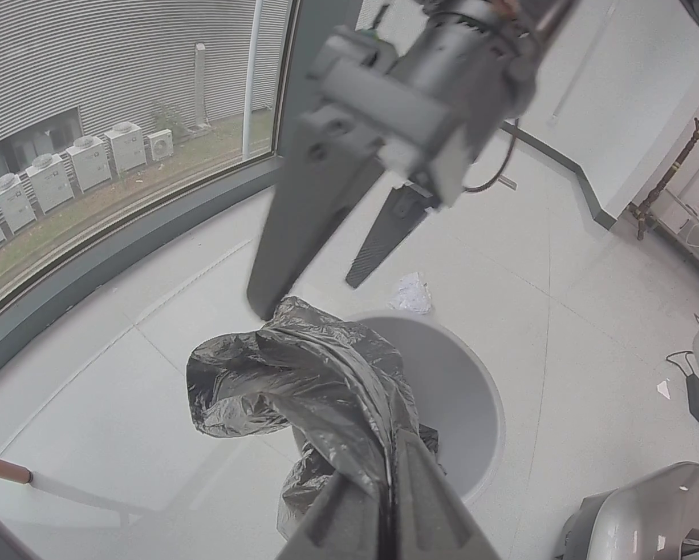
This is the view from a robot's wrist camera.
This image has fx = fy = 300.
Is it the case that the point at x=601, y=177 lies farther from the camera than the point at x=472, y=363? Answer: yes
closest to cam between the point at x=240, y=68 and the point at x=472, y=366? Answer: the point at x=472, y=366
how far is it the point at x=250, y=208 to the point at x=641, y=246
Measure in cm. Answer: approx. 247.6 centimeters
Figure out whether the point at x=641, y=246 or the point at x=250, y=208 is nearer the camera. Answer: the point at x=250, y=208
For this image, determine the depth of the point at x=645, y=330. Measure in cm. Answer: approx. 84.3 centimeters
